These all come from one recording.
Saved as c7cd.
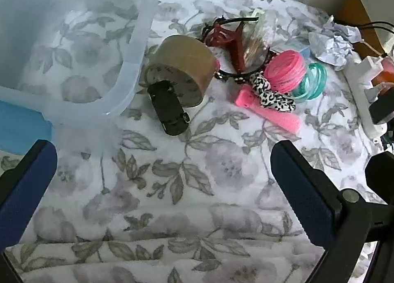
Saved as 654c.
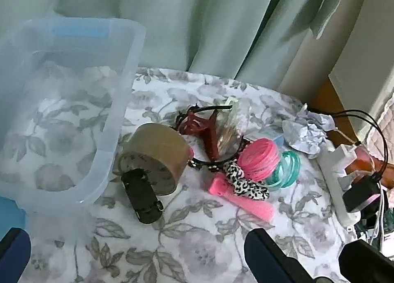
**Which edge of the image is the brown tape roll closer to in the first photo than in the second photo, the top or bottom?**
top

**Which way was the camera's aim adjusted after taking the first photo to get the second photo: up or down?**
up

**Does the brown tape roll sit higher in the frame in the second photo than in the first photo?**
no

